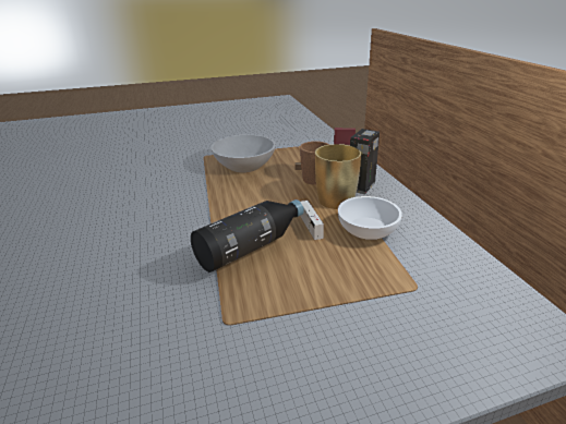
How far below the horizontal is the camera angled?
30°
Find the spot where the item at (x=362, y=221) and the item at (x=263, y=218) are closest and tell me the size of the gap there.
6.1 cm
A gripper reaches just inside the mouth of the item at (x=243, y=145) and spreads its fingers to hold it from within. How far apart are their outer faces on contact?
14.2 cm
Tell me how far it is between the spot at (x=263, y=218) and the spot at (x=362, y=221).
19.8 cm
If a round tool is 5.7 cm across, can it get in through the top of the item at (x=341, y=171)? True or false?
True
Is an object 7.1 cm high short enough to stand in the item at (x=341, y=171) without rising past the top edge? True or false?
True
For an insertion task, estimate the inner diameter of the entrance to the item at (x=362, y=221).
10.2 cm
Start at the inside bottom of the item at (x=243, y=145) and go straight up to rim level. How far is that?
5.0 cm
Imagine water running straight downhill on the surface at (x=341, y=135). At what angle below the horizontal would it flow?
89°
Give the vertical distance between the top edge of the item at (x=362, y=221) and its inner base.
3.4 cm
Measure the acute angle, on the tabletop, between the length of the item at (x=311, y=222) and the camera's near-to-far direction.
14°
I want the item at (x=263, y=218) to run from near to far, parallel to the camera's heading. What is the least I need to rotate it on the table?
50°
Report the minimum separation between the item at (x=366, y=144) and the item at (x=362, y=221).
8.5 cm
